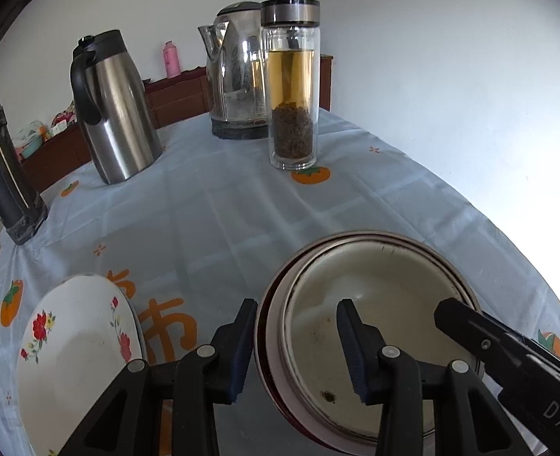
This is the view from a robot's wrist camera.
[request] Compare the surface at (428, 223) with the surface at (218, 295): which one is closer to the camera?
[reply] The surface at (218, 295) is nearer.
[request] Depth reading at the surface at (122, 131)?
[reply] 29.7 cm.
[request] For the log: distance between the steel carafe at (113, 106) and the surface at (350, 434)?
[reply] About 43.5 cm.
